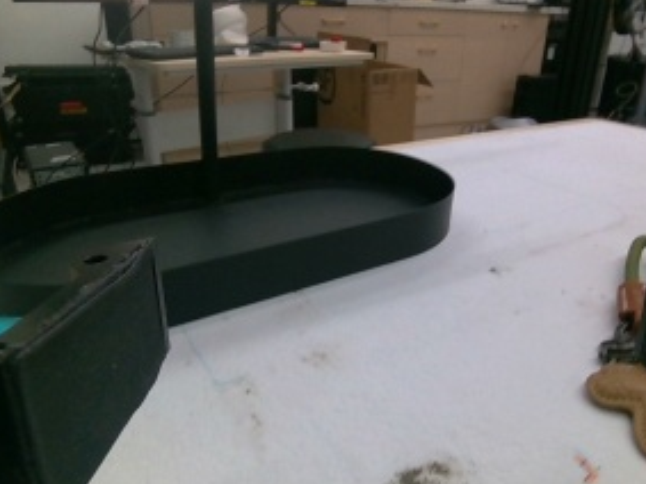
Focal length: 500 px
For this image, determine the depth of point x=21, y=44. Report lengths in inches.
102.3 inches
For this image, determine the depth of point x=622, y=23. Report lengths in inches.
119.6 inches
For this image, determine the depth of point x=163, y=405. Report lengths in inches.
7.5 inches
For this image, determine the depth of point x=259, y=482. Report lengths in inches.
6.3 inches
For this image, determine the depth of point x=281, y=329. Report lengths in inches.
9.2 inches
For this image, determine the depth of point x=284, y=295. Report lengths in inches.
10.3 inches
